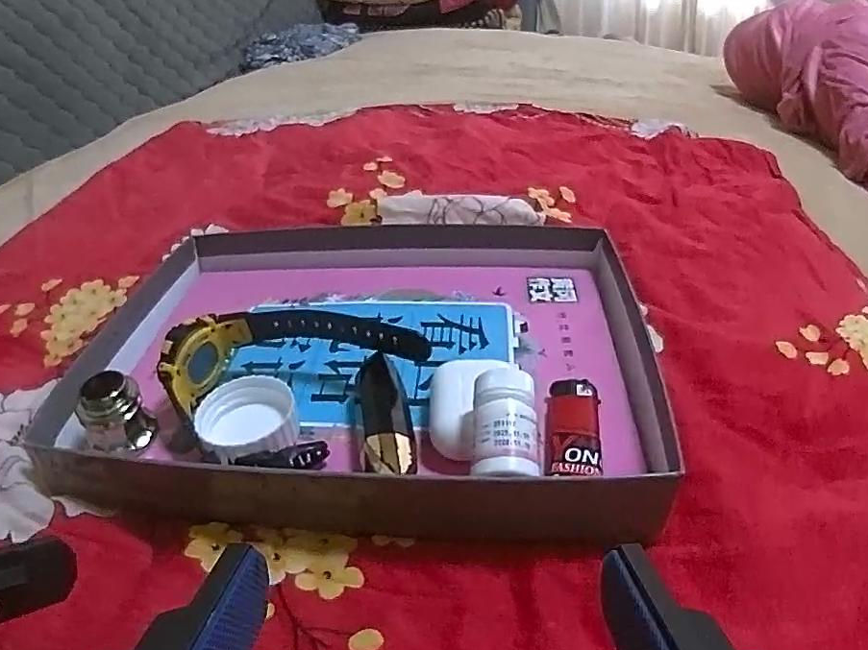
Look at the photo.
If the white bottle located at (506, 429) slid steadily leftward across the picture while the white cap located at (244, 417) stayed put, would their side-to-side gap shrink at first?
yes
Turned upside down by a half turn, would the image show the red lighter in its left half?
yes
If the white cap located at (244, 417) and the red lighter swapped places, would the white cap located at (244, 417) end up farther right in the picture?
yes
